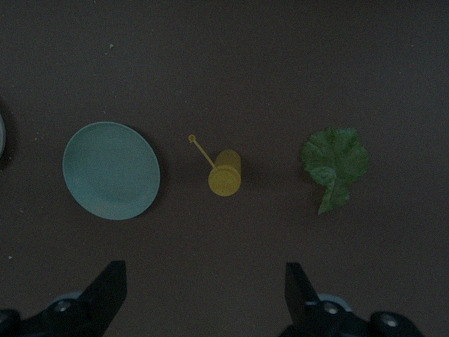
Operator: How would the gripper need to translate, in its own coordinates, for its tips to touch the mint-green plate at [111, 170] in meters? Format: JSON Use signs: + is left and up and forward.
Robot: {"left_m": 0.219, "up_m": 0.012, "forward_m": 0.392}
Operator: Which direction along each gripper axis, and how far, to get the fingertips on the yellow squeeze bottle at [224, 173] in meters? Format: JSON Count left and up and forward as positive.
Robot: {"left_m": -0.011, "up_m": 0.028, "forward_m": 0.228}
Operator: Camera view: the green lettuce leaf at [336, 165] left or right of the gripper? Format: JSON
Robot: {"value": "right"}
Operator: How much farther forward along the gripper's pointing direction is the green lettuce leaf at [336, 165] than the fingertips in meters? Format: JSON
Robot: {"value_m": 0.349}
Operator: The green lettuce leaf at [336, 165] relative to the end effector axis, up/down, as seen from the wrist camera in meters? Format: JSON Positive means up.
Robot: {"up_m": 0.027}
